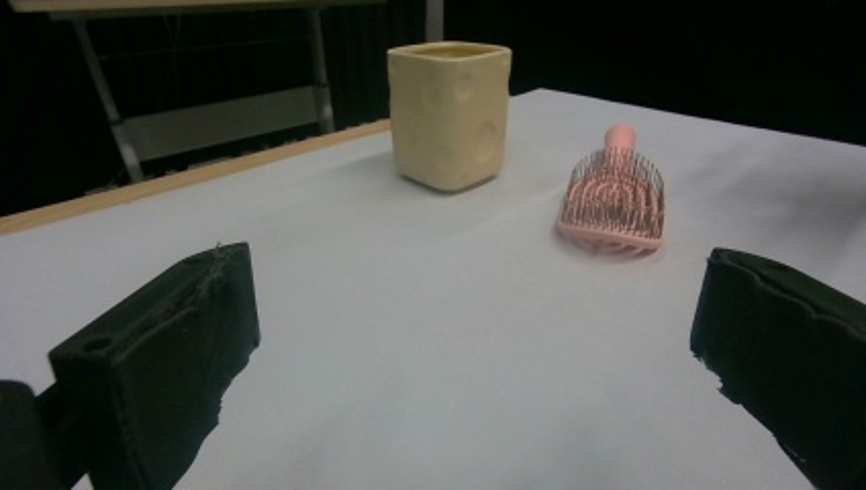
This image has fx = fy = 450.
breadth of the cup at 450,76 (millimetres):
97
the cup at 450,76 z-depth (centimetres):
32.6
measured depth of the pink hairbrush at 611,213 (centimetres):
31.6
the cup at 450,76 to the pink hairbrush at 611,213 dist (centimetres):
15.4
